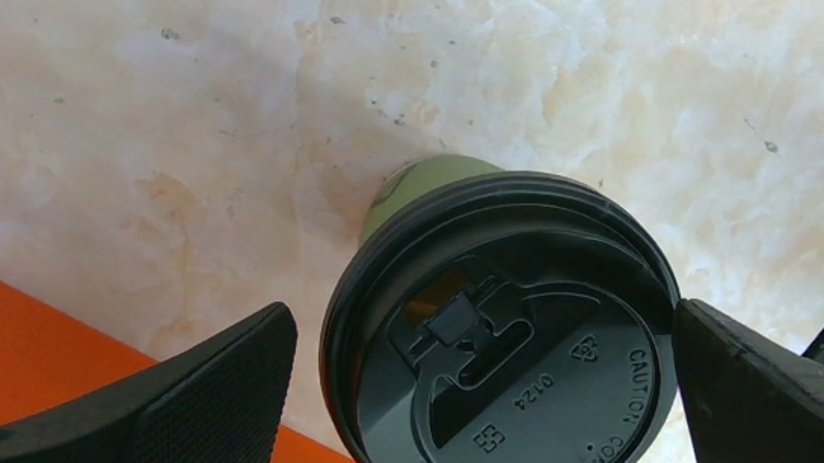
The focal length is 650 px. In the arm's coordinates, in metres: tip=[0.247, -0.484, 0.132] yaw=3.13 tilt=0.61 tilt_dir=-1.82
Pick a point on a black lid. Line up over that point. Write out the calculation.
Black lid: pixel (501, 382)
Going straight down, the gripper lands at: (482, 317)
Error right in the image ≈ 0.002 m
Error up in the image ≈ -0.010 m
Image right, in the arm's axes = (cos(yaw), sin(yaw)) = (cos(3.13), sin(3.13)) = (-1.000, 0.012)
Image up, in the arm's axes = (-sin(yaw), cos(yaw)) = (-0.012, -1.000)
Move = error right × image right + error up × image up = 0.002 × (-1.000, 0.012) + (-0.010) × (-0.012, -1.000) = (-0.002, 0.010) m
Goal = tip + move = (0.247, -0.484) + (-0.002, 0.010) = (0.245, -0.474) m
Distance to move = √((-0.002)² + 0.010²) = 0.010 m
Lined up before the move (within 0.02 m)? 0.010 < 0.02, so yes
